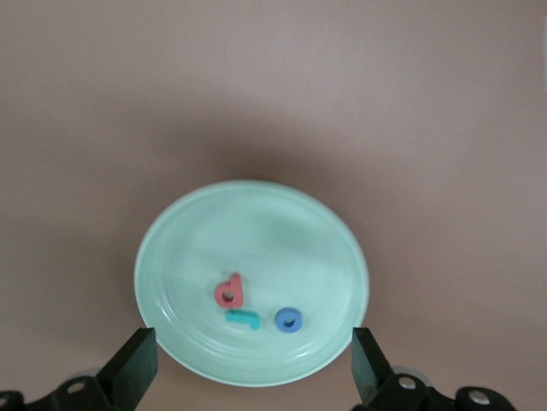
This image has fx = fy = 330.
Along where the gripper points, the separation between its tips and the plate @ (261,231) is 124 mm.
